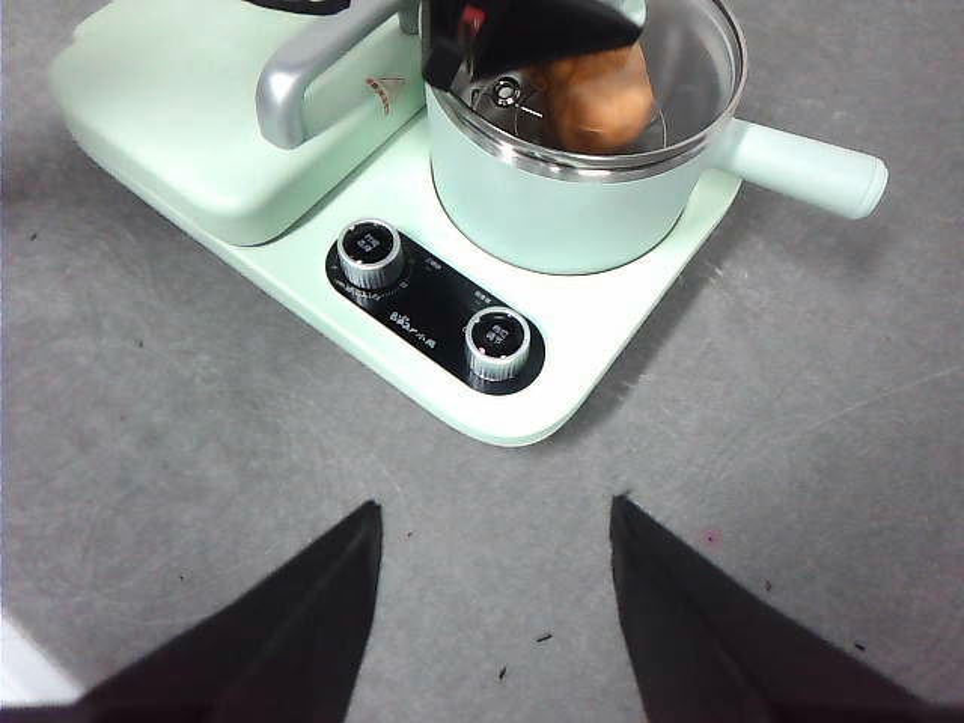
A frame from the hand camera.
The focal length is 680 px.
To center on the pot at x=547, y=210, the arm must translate right.
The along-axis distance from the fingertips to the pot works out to 22 centimeters.
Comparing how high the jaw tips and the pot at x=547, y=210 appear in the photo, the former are lower.
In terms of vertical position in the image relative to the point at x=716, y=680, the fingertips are further up.
